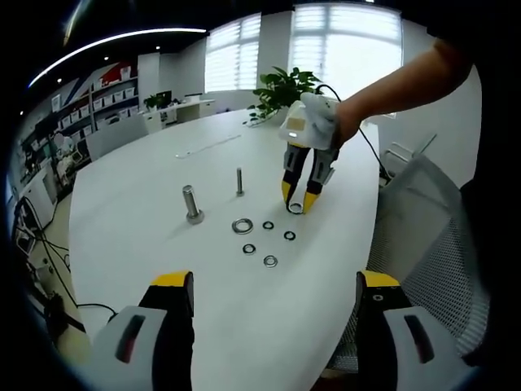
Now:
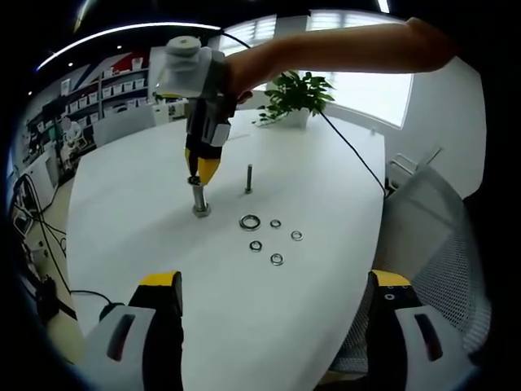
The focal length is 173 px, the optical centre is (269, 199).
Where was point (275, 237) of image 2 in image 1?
[268, 239]
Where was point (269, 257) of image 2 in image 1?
[263, 259]
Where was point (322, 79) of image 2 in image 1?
[310, 73]
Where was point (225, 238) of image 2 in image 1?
[219, 243]
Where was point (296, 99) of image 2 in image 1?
[285, 96]
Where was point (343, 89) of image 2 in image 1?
[331, 82]
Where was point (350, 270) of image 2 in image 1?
[345, 267]
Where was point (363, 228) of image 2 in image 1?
[358, 223]
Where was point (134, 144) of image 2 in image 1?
[127, 155]
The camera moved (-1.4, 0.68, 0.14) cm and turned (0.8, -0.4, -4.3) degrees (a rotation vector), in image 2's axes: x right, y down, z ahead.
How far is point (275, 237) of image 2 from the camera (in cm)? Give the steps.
Match in image 1: (268, 239)
Lens distortion: small
Corrected for the turn = (268, 239) rotated by (-0.8, 0.4, 4.3) degrees = (266, 241)
Disparity in x = 266 - 275 = -9 px, too small to triangulate
Depth: about 26.2 cm
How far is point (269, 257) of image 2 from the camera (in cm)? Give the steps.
Match in image 1: (263, 259)
Lens distortion: small
Corrected for the turn = (263, 259) rotated by (-0.8, 0.4, 4.3) degrees = (260, 261)
Disparity in x = 260 - 269 = -9 px, too small to triangulate
Depth: about 23.1 cm
